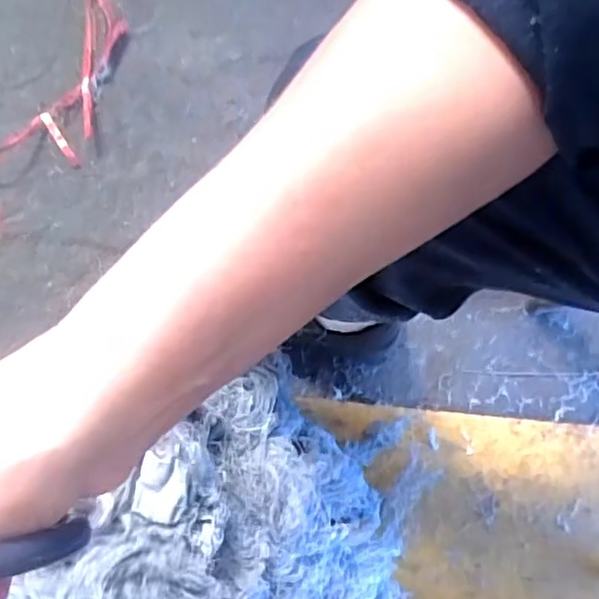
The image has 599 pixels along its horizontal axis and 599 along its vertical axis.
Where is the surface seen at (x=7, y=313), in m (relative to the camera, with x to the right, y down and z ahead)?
(-0.359, 0.017, 0.762)

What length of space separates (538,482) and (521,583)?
0.115 m

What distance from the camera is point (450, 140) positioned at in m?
0.222

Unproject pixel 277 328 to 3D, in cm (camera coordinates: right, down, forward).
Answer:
(-0.8, 1.0, 22.4)

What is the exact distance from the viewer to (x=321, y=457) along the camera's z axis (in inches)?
25.78

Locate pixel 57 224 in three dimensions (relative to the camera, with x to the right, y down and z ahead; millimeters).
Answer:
(-302, -93, 783)

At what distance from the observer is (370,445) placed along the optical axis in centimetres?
72.1

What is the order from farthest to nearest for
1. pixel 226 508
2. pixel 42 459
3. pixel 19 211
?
1. pixel 19 211
2. pixel 226 508
3. pixel 42 459

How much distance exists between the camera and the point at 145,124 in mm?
820

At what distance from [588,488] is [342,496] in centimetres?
30.1

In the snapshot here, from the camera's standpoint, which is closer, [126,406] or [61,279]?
[126,406]

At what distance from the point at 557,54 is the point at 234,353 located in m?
0.141

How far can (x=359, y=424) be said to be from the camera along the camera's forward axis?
739mm

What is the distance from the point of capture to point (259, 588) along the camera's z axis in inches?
21.50

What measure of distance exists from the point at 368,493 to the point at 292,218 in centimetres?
52.7

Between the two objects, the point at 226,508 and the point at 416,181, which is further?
the point at 226,508

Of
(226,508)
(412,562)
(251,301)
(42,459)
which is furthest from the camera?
(412,562)

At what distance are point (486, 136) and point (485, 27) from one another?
1.35 inches

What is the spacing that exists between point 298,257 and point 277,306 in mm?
18

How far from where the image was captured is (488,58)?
218mm

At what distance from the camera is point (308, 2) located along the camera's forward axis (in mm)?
857

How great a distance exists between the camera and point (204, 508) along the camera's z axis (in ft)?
1.772

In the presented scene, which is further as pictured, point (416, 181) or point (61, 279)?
point (61, 279)
